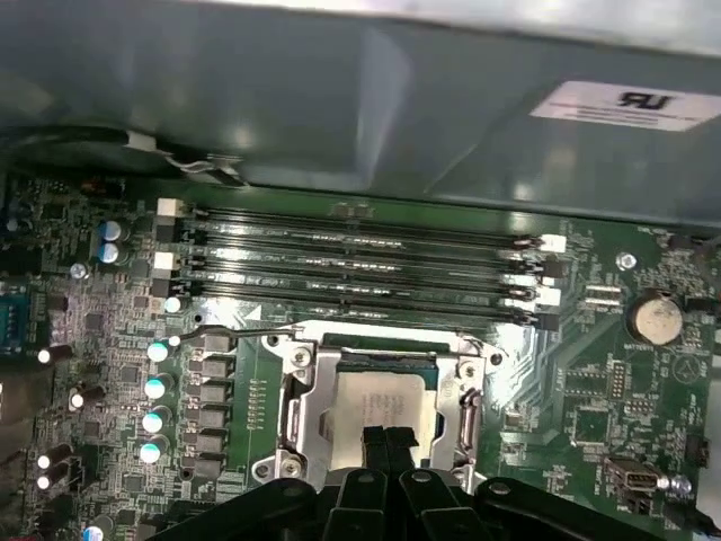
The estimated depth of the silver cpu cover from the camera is seven inches.
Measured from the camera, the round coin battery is seven inches away.
